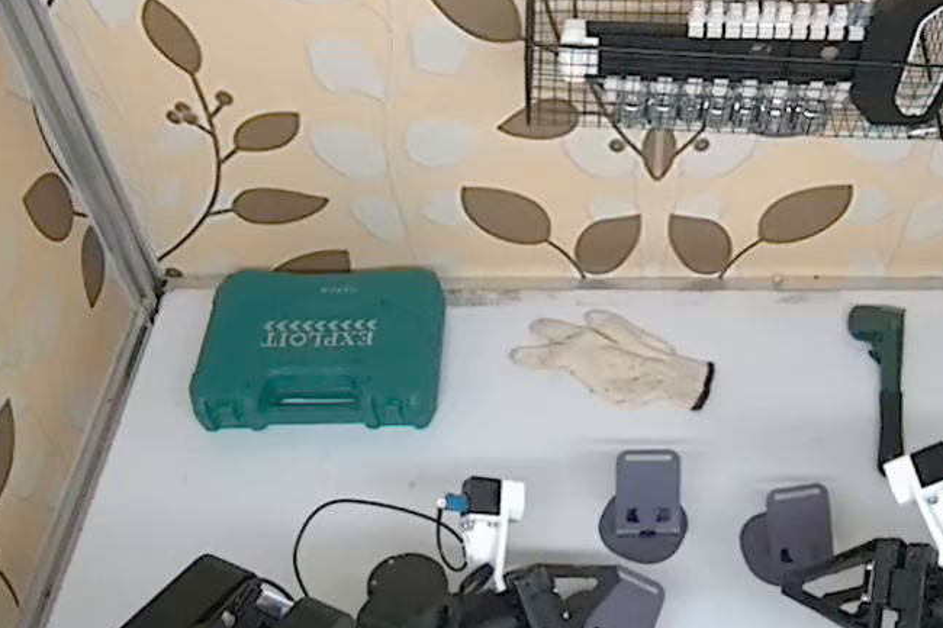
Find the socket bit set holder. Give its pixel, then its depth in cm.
(881, 54), 84.5 cm
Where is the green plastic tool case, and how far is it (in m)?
(279, 345), 1.113 m
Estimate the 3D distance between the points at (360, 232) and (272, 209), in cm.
9.8
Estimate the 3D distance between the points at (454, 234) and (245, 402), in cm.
30.4
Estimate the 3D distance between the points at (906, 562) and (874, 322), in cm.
53.3
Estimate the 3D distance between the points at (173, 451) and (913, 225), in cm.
84.4
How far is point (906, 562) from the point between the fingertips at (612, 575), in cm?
27.6
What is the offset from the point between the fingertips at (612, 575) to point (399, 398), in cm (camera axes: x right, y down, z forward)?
-21.0, -14.6, 18.2
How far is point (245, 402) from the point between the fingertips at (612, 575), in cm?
42.7
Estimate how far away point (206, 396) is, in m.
1.066
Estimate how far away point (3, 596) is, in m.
1.007
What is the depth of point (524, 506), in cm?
85.3
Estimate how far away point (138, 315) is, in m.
1.264
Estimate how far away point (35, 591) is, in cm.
104.3
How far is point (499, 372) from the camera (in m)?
1.157
